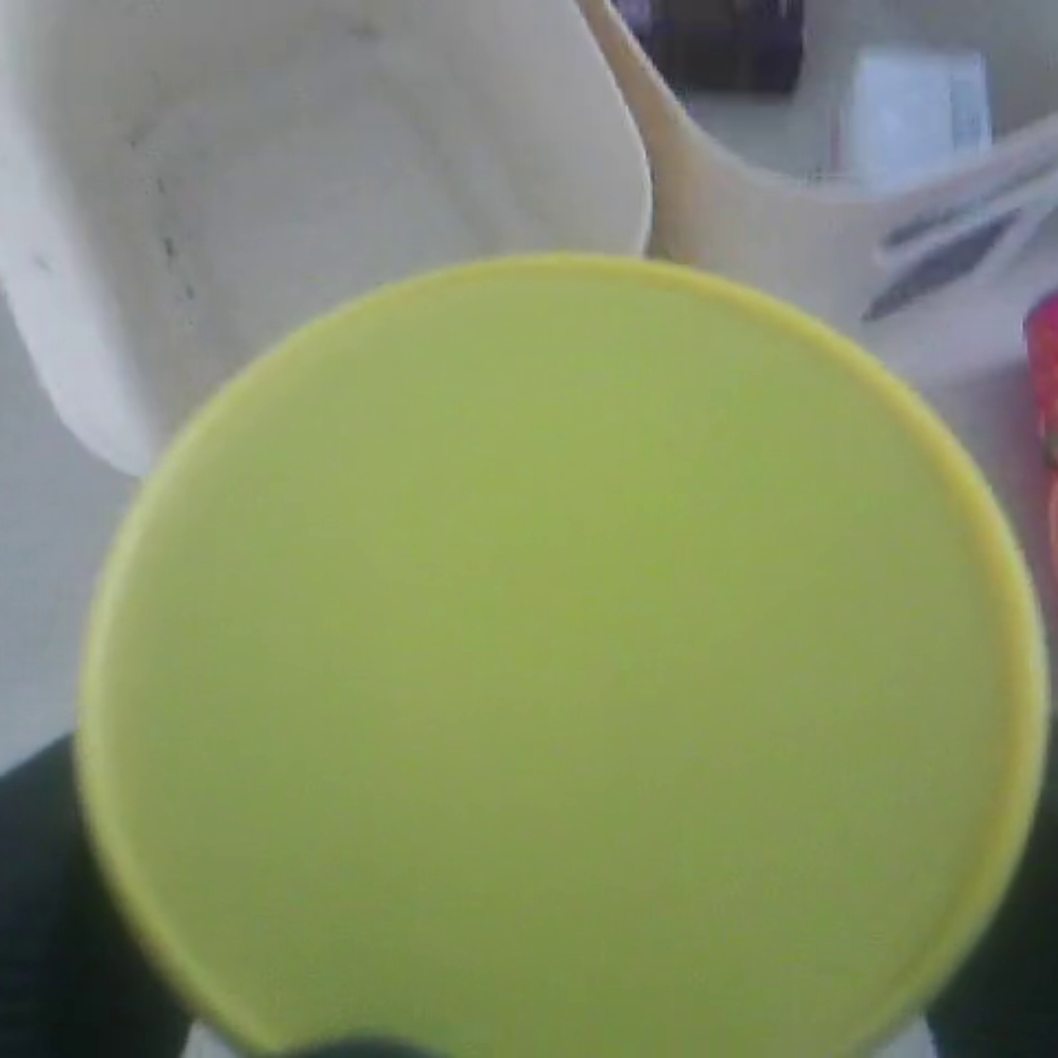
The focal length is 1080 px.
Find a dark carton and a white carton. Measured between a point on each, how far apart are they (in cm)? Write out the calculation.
Dark carton: pixel (724, 40), depth ≈ 45.4 cm
White carton: pixel (911, 109), depth ≈ 38.6 cm
Offset across the image ≈ 7.6 cm
Depth offset = 45.4 - 38.6 = 6.8 cm
Total distance = √(offset across the image² + depth offset²) = √(7.6² + 6.8²) = 10.2 cm
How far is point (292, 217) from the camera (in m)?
0.47
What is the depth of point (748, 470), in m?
0.08
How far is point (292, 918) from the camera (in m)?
0.07
